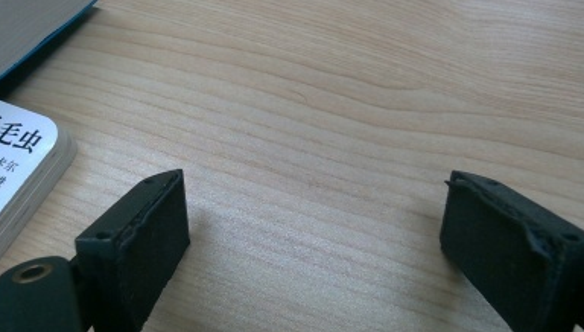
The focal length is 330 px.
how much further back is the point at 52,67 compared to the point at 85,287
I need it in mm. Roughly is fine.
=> 73 mm
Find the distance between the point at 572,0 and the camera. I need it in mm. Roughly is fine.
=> 151 mm
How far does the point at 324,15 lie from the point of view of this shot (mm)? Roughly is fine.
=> 145 mm
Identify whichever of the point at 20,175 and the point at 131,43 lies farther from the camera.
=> The point at 131,43
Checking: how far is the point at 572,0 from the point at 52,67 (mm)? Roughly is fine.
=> 227 mm
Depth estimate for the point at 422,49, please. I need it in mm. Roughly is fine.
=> 137 mm
